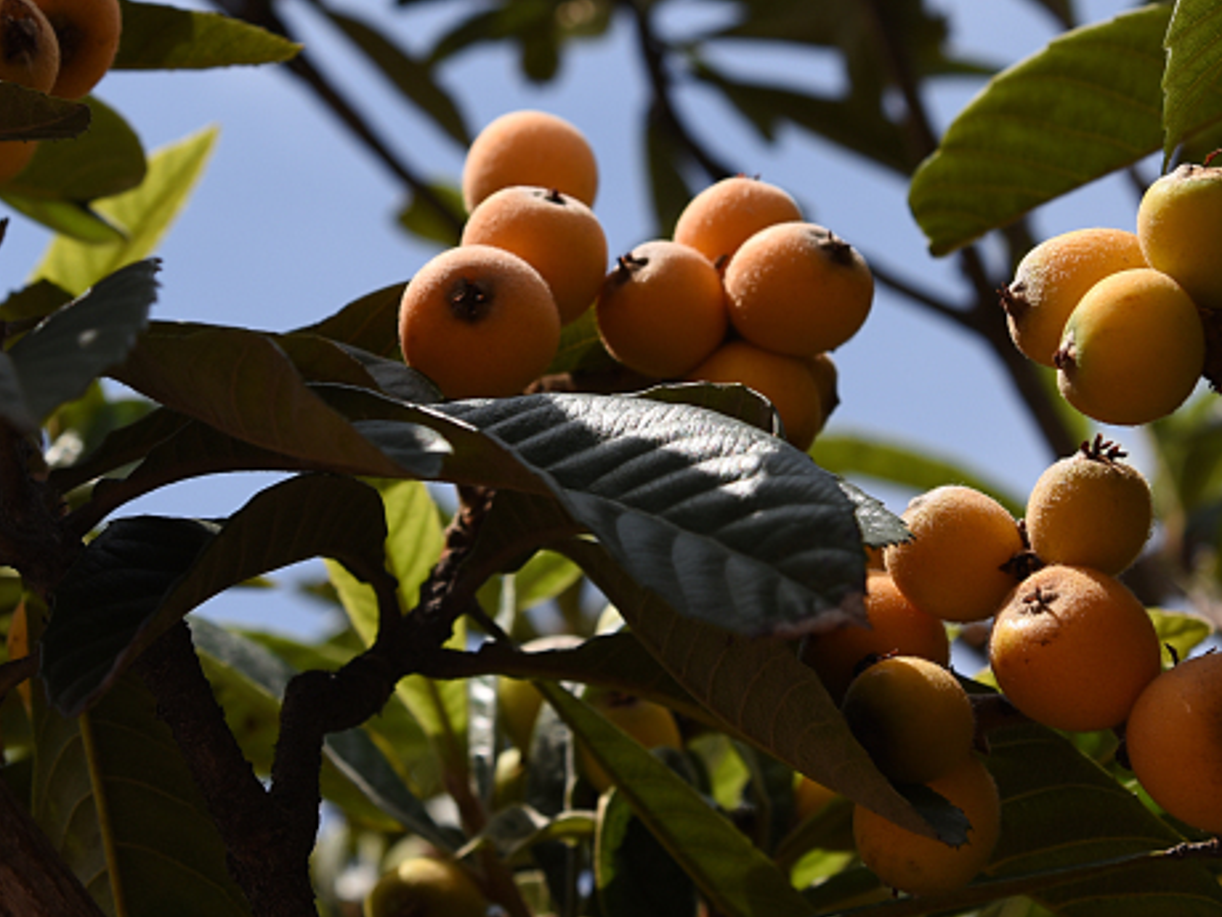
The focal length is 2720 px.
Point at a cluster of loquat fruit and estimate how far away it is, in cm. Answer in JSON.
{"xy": [646, 301], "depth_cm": 63.2}
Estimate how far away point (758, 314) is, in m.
0.630
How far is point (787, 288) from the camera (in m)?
0.625
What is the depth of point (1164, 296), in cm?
54.2
